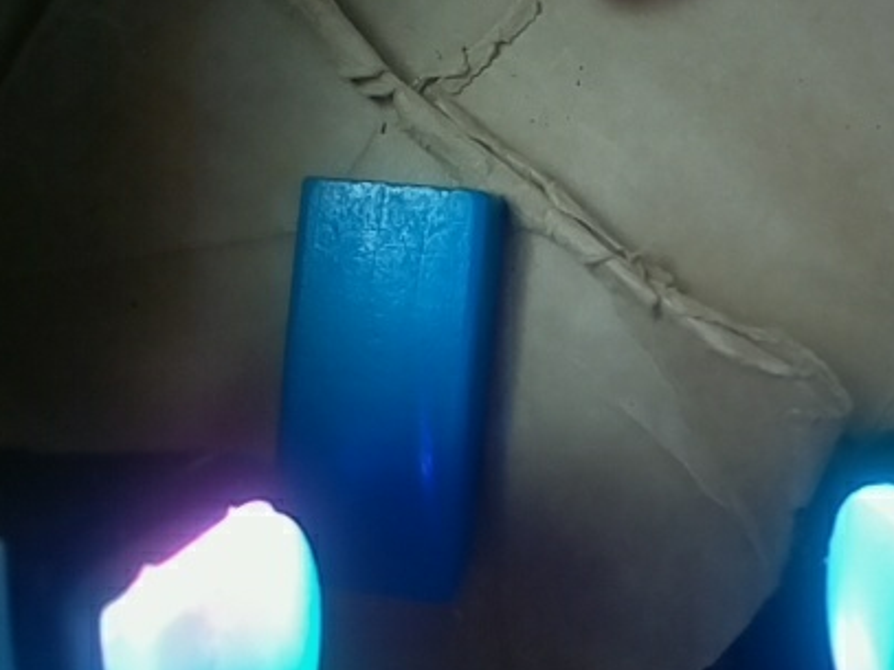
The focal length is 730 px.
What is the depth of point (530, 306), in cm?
12.7
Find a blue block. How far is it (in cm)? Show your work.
Position in the image: (394, 310)
Edges: (366, 589), (406, 187)
Size in the image = sqrt((406 - 366)^2 + (589 - 187)^2) = 404 px
Real size ≈ 6.6 cm
Distance = focal length * real size / size in the image = 730 * 6.6 / 404 = 11.9 cm
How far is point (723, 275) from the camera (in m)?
0.13
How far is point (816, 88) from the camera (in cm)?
12.8
